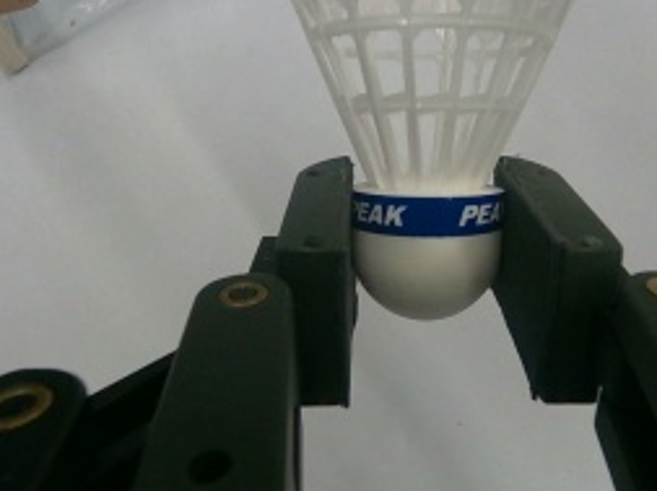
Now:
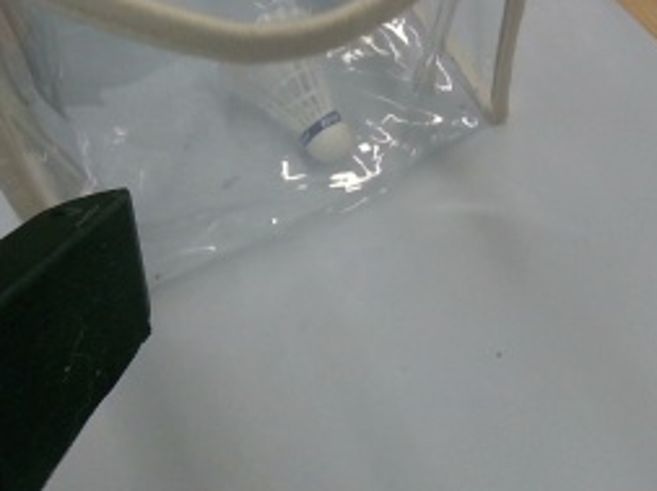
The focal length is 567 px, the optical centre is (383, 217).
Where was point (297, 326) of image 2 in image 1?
[243, 55]
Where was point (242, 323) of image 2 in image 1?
[179, 60]
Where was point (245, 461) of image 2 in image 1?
[201, 202]
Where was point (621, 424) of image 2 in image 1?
[632, 114]
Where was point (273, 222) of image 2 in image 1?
out of view
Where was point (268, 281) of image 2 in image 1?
[203, 12]
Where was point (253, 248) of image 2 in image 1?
out of view
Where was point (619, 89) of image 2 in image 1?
out of view
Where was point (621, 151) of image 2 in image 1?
out of view
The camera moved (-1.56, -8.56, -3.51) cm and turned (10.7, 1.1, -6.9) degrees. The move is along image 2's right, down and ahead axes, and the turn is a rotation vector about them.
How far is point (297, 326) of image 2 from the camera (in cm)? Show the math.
Match in image 1: (243, 55)
Lens distortion: small
Without the rotation = (243, 55) rotated by (-10.7, -1.1, 6.9) degrees = (250, 149)
Shift in y = 149 - 326 = -177 px
Pixels from centre = 149 - 217 = -68 px
Depth = (focal length * move down - pixels from centre * move ahead) / shift = (567 * (-8.56) - (-68) * (-3.51)) / (-177) = (-4853.52 - 238.68) / (-177) = -5092.2 / (-177) = 28.8 cm
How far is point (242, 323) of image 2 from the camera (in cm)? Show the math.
Match in image 1: (179, 60)
Lens distortion: small
Without the rotation = (179, 60) rotated by (-10.7, -1.1, 6.9) degrees = (188, 146)
Shift in y = 146 - 323 = -177 px
Pixels from centre = 146 - 217 = -71 px
Depth = (focal length * move down - pixels from centre * move ahead) / shift = (567 * (-8.56) - (-71) * (-3.51)) / (-177) = (-4853.52 - 249.21) / (-177) = -5102.73 / (-177) = 28.8 cm
